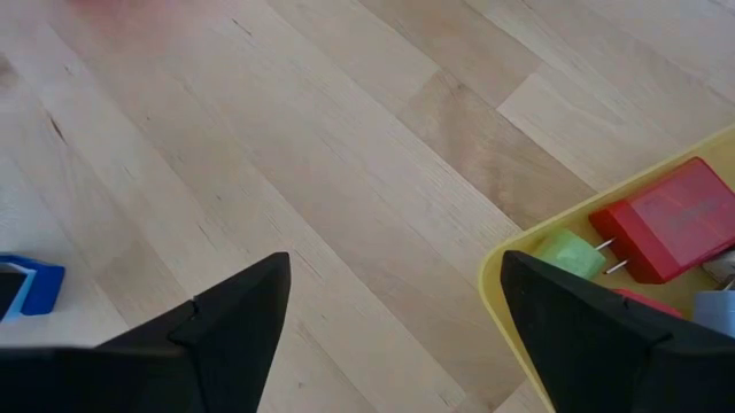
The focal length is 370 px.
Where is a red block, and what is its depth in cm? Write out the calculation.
Position in the image: (670, 225)
Edges: (650, 185), (694, 266)
Apparent size = sqrt((694 - 650)^2 + (266 - 185)^2) = 92 px
Real size: about 4.4 cm
Distance = focal length * real size / apparent size = 370 * 4.4 / 92 = 17.7 cm
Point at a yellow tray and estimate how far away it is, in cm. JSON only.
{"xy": [716, 149], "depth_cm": 21.7}
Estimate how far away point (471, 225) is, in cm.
23.2
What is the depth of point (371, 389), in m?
0.223
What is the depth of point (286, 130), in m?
0.266
